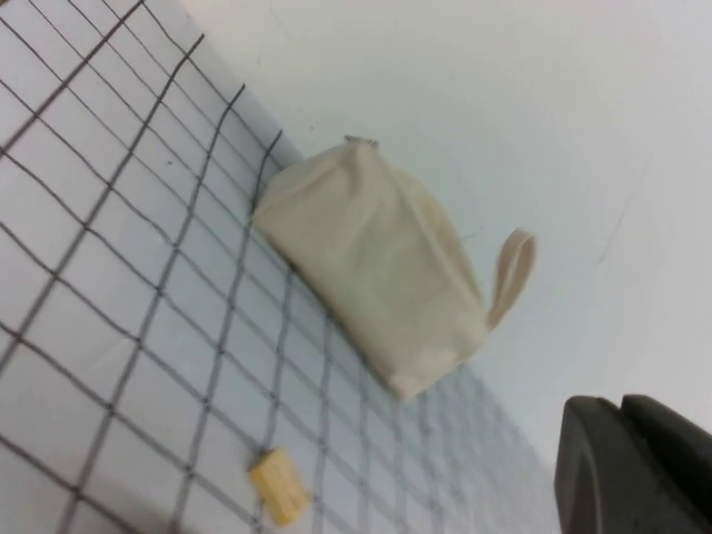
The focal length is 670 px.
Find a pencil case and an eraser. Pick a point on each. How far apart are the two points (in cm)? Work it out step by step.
Pencil case: pixel (374, 267), depth ≈ 48.6 cm
Eraser: pixel (278, 486), depth ≈ 34.9 cm
Gap across the image ≈ 12.7 cm
Depth gap = 48.6 - 34.9 = 13.7 cm
Straight-line distance = √(gap across the image² + depth gap²) = √(12.7² + 13.7²) = 18.7 cm
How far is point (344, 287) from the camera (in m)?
0.50
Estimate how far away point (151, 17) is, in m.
0.51
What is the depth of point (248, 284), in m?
0.44
